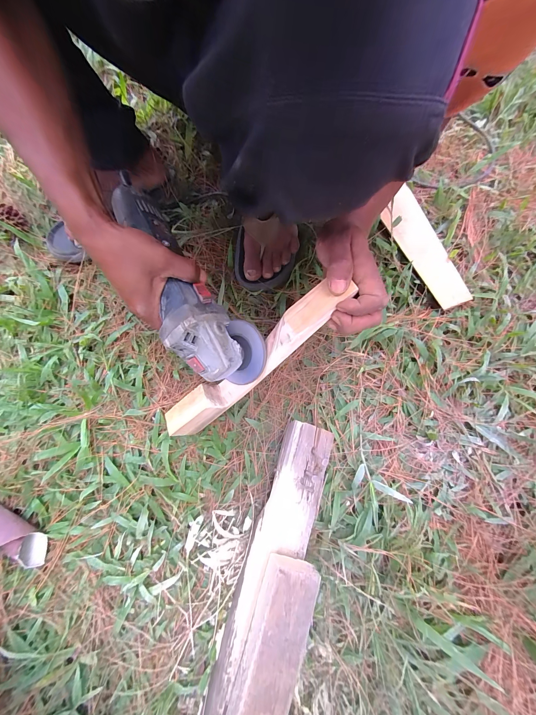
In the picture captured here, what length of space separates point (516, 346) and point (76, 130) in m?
0.652

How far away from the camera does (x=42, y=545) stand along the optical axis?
376mm

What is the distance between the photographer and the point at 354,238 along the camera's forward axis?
0.900ft

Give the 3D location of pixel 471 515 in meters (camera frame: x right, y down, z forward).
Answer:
(0.300, 0.233, 0.393)

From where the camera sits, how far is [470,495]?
40.3 cm

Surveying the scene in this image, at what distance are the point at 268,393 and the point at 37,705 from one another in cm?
48.2

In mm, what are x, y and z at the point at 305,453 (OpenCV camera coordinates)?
(50, 128, 353)

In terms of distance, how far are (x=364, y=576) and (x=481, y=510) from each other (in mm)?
195

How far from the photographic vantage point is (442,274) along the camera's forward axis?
470 mm

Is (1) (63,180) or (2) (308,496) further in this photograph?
(2) (308,496)

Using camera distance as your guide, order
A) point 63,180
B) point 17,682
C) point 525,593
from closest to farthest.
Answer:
point 63,180 → point 17,682 → point 525,593

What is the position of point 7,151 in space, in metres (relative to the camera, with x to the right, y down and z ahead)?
(-0.516, -0.407, 0.528)

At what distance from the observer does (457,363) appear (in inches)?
16.93

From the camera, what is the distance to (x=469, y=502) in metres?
0.397

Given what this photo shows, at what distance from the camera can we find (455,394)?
419 millimetres

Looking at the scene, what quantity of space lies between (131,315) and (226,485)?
12.64 inches

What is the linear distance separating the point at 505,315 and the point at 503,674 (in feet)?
1.601

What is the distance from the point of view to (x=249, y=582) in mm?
339

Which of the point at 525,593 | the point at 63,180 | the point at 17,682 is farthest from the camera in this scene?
the point at 525,593

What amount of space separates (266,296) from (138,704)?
585 mm

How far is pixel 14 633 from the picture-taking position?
350 mm

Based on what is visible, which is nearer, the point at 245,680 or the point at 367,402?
the point at 245,680
